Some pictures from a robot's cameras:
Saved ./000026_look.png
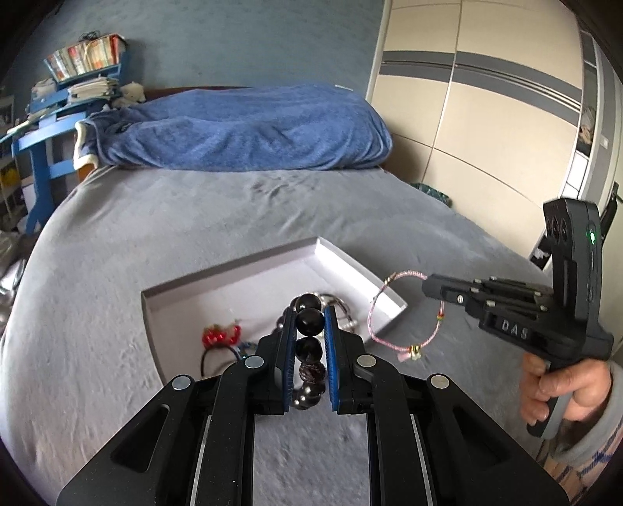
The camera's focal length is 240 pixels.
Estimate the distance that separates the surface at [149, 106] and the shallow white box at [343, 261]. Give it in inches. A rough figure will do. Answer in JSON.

{"estimate_in": 47}

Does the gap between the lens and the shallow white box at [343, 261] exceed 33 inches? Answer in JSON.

{"estimate": false}

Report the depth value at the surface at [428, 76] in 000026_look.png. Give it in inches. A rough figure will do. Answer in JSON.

{"estimate_in": 47}

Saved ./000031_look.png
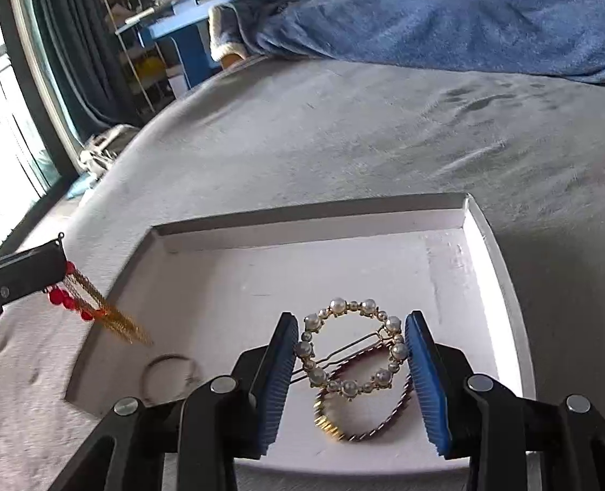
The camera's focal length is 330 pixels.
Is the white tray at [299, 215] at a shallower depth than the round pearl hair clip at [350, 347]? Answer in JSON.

{"estimate": false}

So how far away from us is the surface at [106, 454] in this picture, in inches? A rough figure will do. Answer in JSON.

{"estimate_in": 2}

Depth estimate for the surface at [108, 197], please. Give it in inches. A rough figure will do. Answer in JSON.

{"estimate_in": 18}

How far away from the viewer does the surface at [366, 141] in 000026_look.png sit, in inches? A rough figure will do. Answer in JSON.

{"estimate_in": 37}

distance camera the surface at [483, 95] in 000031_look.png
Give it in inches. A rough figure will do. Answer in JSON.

{"estimate_in": 18}

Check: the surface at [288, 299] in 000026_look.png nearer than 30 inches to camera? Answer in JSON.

{"estimate": true}

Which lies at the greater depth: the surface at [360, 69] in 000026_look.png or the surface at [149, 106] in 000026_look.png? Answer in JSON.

{"estimate": "surface at [360, 69] in 000026_look.png"}

